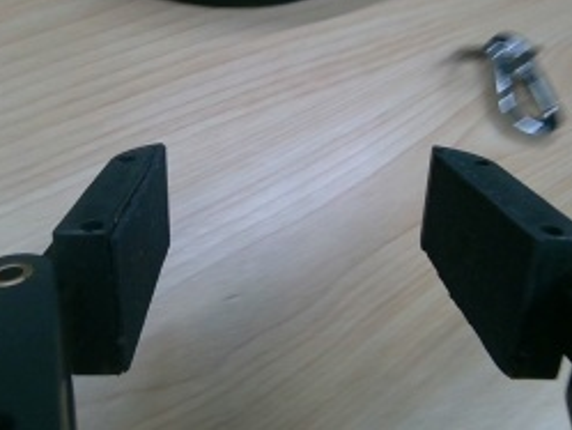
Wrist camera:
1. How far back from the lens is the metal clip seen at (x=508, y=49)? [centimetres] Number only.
19.1
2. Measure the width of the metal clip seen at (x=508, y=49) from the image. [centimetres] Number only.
1.9
